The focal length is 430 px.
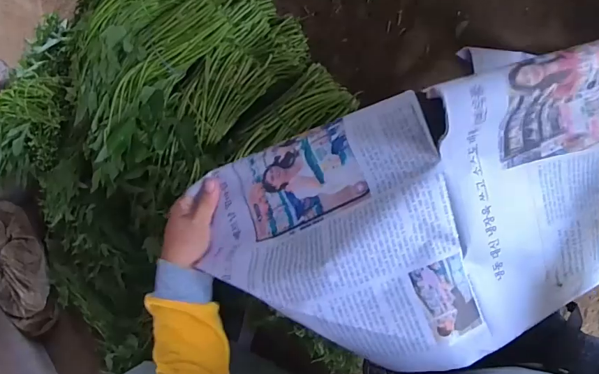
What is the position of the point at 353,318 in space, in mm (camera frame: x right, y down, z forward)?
(42, 117, 369)

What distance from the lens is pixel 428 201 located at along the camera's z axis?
0.366m

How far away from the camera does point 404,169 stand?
379 millimetres

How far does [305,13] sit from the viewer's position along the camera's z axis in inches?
35.64

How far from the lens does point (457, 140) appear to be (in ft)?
1.135

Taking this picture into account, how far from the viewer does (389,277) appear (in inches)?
14.66

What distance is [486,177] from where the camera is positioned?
36.3 cm

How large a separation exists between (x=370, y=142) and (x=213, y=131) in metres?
0.417

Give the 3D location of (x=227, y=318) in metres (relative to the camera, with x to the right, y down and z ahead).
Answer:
(-0.163, 0.276, 0.870)

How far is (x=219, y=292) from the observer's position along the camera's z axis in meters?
0.866

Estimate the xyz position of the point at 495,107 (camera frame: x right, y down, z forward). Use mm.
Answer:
(152, -61, 305)

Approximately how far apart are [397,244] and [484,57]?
0.500 meters

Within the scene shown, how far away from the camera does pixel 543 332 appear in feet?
1.247

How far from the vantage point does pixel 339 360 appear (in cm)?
72.9
